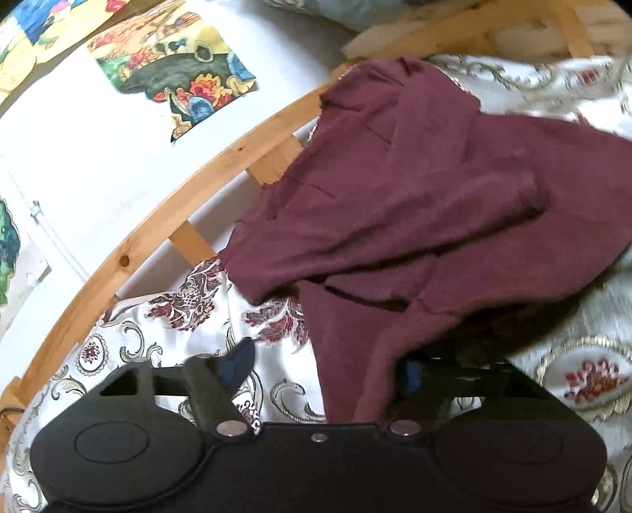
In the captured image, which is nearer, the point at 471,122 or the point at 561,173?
the point at 561,173

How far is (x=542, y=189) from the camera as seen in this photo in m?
0.198

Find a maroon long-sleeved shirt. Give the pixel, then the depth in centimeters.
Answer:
(395, 220), 27.1 centimeters

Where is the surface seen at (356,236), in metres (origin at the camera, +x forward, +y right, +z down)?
(0.280, 0.035, -0.033)

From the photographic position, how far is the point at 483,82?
35.8 centimetres

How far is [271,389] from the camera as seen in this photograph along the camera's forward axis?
8.81 inches

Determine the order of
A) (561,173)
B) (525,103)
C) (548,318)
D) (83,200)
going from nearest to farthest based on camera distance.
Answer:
1. (548,318)
2. (561,173)
3. (525,103)
4. (83,200)

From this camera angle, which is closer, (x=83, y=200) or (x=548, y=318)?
(x=548, y=318)

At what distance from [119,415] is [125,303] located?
0.453 metres

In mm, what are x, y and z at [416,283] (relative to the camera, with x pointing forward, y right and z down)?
(233, 78, 9)

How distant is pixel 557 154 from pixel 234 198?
1.650 feet

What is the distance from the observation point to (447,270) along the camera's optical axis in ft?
0.740

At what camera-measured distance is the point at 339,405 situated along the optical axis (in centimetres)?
19.2

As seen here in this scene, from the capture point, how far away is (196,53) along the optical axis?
1.539 feet

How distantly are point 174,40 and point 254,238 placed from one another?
1.701ft

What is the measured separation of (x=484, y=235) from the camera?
0.222m

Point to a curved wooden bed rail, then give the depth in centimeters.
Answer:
(221, 157), 47.8 centimeters

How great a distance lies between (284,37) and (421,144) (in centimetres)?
52.7

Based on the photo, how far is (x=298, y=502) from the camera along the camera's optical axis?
1.63 inches
